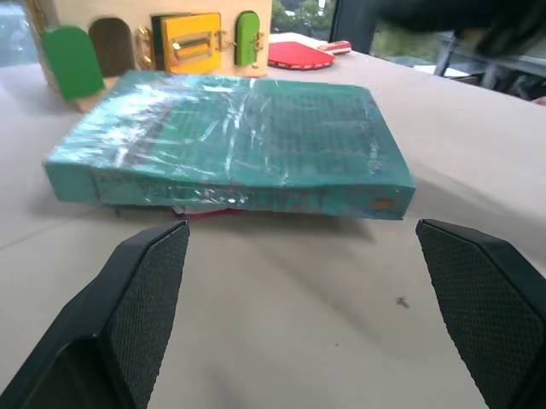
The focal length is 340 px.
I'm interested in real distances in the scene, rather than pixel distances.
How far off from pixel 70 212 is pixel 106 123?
70mm

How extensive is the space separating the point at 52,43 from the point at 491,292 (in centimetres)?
38.8

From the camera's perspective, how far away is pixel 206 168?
0.710 feet

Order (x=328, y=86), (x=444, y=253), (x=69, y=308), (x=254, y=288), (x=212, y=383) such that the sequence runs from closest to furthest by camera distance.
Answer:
(x=69, y=308)
(x=444, y=253)
(x=212, y=383)
(x=254, y=288)
(x=328, y=86)

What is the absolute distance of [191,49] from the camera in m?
0.41

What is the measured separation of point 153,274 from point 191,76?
0.30 meters

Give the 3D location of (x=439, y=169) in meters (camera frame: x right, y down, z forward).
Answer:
(0.171, -0.040, 0.343)

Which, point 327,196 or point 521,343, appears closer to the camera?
point 521,343

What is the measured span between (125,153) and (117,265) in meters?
0.17

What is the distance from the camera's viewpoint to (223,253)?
0.22m

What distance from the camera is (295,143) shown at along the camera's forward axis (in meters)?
0.24

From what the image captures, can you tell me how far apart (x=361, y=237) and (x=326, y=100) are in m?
0.13

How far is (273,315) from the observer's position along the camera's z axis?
0.19 m

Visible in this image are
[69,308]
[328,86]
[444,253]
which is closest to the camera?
[69,308]

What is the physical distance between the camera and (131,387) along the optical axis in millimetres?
63

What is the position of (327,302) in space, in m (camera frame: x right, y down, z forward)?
(0.032, 0.056, 0.199)

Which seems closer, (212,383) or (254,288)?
(212,383)

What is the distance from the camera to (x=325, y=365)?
0.17m

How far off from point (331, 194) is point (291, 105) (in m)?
0.12

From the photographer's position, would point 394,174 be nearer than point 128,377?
No

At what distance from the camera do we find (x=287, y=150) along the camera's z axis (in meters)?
0.24

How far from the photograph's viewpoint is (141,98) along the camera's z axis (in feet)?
0.93

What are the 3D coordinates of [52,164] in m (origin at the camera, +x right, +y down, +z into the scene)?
(-0.135, -0.026, 0.204)
